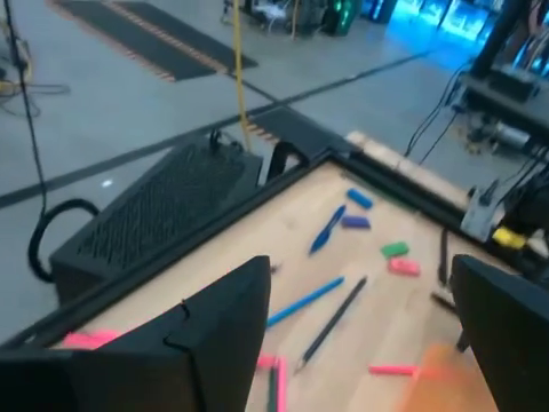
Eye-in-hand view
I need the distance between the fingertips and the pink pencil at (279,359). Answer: 32.1 centimetres
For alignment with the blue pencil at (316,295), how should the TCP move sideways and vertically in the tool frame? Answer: 2.9 centimetres left and 20.7 centimetres down
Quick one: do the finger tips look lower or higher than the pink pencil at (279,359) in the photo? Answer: higher
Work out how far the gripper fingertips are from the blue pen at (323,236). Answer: 44.5 centimetres
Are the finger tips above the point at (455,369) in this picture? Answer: yes
